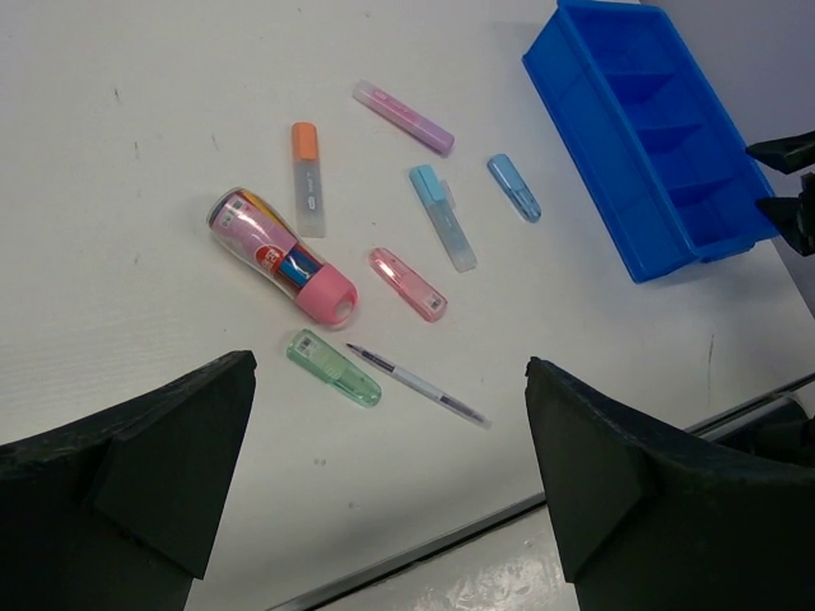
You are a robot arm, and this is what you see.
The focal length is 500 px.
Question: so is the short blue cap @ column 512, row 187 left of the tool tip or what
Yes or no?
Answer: No.

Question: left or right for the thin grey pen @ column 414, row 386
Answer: Right.

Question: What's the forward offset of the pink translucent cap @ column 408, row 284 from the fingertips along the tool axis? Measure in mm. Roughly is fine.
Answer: 224 mm.

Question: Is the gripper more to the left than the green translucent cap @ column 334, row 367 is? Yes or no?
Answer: No.

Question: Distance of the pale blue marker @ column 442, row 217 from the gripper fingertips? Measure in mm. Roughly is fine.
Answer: 365 mm.

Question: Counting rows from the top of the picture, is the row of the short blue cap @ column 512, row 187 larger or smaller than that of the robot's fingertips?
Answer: Smaller.

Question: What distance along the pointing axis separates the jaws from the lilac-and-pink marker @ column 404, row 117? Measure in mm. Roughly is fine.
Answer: 404 mm.

